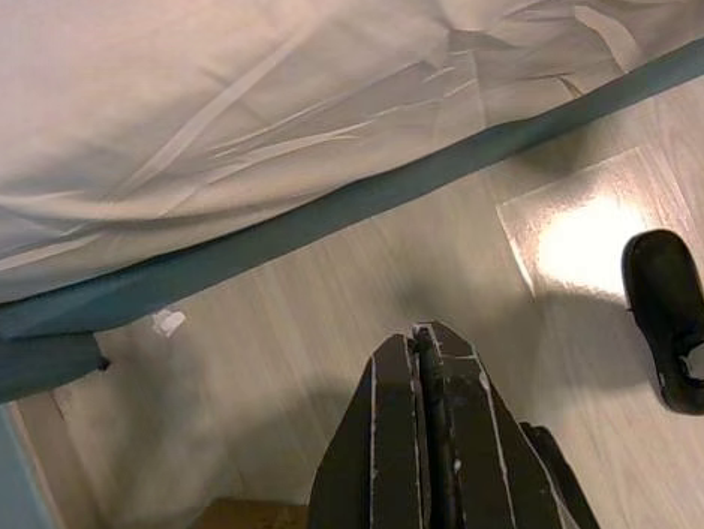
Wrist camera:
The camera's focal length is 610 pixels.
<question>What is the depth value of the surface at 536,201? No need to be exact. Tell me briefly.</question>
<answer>647 millimeters, roughly.</answer>
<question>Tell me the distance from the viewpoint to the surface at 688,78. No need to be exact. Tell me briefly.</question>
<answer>That's 606 millimeters.</answer>
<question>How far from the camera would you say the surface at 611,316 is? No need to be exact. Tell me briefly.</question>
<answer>Approximately 642 millimeters.</answer>
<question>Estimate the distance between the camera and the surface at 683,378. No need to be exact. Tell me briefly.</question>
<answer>Estimated at 600 millimeters.</answer>
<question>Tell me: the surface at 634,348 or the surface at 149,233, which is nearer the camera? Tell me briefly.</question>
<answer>Going with the surface at 149,233.</answer>
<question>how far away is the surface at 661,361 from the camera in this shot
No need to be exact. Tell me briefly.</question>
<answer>Roughly 617 millimeters from the viewpoint.</answer>
